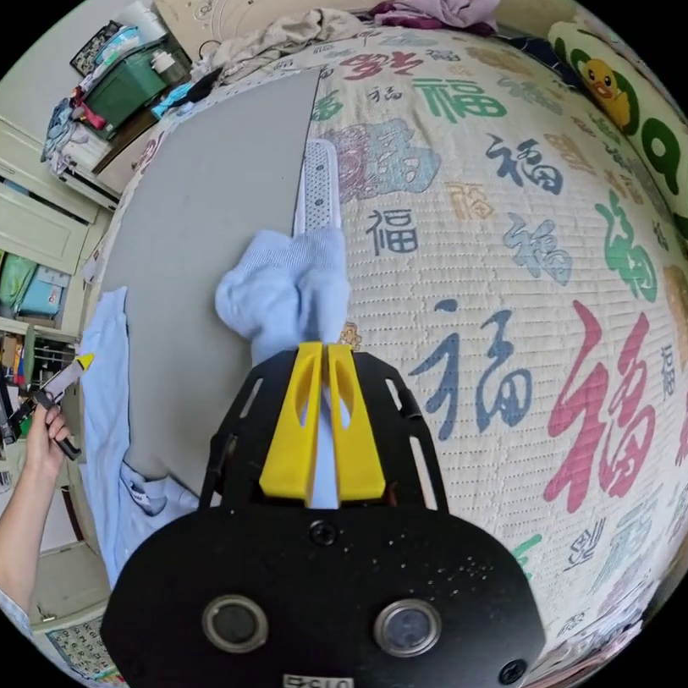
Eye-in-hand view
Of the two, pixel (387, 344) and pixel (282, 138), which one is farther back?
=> Pixel (282, 138) is the more distant one.
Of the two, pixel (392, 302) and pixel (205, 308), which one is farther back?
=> Pixel (205, 308) is the more distant one.
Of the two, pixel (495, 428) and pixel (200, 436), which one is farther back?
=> Pixel (200, 436) is the more distant one.
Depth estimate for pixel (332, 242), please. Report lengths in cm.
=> About 26.8 centimetres.
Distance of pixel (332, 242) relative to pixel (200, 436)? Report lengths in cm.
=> Around 31.7 centimetres, point to point.
